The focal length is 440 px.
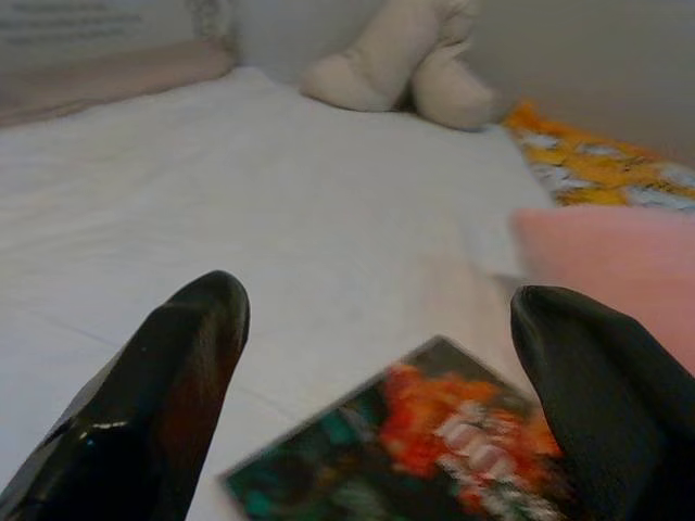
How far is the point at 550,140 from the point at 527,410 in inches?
33.10

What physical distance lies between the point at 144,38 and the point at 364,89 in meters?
0.450

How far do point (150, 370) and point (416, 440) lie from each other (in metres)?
0.240

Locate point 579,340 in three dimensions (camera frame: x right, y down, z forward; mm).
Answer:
(41, 15, 77)

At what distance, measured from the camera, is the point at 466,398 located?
0.303 meters

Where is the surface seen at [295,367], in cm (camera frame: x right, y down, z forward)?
(-3.7, 8.0, 31.7)

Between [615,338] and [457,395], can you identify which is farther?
[457,395]

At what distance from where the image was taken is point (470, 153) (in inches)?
33.51

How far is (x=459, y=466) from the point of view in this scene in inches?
10.22

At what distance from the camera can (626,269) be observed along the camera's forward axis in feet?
0.930

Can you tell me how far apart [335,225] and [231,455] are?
1.010 feet

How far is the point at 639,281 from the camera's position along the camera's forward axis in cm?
26.8

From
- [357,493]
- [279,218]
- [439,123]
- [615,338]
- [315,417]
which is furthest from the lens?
[439,123]

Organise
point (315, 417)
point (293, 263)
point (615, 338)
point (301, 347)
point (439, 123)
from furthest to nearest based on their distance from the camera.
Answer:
point (439, 123) → point (293, 263) → point (301, 347) → point (315, 417) → point (615, 338)

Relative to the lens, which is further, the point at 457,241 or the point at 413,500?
the point at 457,241

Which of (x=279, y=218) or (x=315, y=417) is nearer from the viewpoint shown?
(x=315, y=417)

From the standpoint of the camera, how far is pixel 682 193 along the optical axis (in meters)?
0.846

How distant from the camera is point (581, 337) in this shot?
0.076 meters

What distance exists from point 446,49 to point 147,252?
820 mm

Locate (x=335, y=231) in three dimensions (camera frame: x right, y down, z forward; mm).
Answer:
(-14, -28, 500)

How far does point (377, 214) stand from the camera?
55.5cm

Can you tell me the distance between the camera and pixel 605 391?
2.76 inches

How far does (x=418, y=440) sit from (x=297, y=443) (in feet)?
0.245
